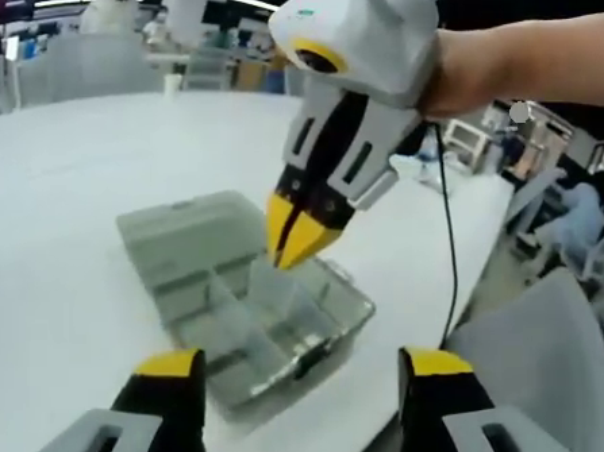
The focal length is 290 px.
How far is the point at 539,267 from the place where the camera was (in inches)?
81.57

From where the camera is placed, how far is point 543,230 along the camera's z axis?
2.125 m

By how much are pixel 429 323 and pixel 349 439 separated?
0.185 meters

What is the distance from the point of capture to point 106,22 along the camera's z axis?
1.530 metres

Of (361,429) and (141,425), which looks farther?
(361,429)

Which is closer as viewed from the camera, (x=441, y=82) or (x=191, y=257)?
(x=441, y=82)

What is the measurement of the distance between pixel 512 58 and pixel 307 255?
8.18 inches

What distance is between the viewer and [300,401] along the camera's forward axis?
0.206 metres

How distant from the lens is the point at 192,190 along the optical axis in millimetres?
422

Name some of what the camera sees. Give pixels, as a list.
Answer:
- box (245,305)

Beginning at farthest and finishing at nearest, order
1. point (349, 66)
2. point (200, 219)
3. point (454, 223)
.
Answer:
point (454, 223)
point (200, 219)
point (349, 66)

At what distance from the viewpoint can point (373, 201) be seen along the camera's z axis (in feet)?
0.539

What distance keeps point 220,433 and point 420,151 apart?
1.121 meters

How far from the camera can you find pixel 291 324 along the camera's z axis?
26.6 centimetres

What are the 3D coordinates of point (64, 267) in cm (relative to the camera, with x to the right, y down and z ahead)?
(-25.9, 4.5, 23.1)

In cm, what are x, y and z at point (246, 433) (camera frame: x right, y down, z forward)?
(-4.1, 15.6, 17.1)

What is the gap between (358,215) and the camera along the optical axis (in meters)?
0.495

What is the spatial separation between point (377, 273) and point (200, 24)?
4358 mm
